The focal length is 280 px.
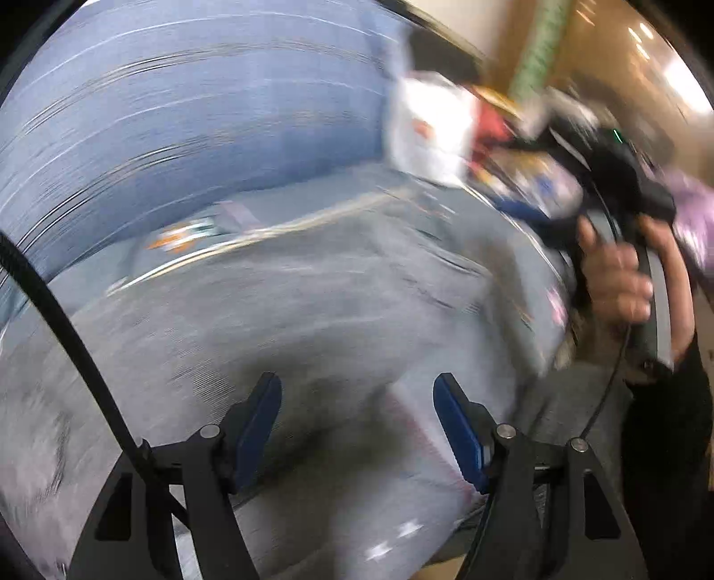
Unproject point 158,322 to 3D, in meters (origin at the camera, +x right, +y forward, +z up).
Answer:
(-0.160, 0.181, -0.015)

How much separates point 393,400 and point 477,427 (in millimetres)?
116

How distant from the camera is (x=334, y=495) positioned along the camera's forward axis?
0.452 feet

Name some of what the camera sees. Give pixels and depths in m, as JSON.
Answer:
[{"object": "pants", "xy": [313, 312], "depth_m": 0.220}]

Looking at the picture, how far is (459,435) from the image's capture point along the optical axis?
81 millimetres

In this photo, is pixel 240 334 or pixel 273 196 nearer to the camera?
pixel 240 334

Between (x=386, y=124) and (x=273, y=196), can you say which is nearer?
(x=273, y=196)

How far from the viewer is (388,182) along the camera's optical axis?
17.32 inches

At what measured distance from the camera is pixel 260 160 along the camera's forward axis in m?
0.392

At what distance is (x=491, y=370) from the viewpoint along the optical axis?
22.0 cm

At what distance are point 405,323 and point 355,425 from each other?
0.328 feet

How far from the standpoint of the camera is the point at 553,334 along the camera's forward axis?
0.889 feet

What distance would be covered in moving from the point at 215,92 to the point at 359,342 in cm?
41.0

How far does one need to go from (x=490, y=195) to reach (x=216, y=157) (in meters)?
0.538

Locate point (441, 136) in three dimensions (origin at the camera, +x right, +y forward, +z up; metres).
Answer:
(0.165, 0.434, 0.322)

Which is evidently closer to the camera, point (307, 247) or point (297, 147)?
point (307, 247)

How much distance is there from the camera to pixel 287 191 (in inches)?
14.29

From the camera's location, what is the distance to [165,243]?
0.850 feet
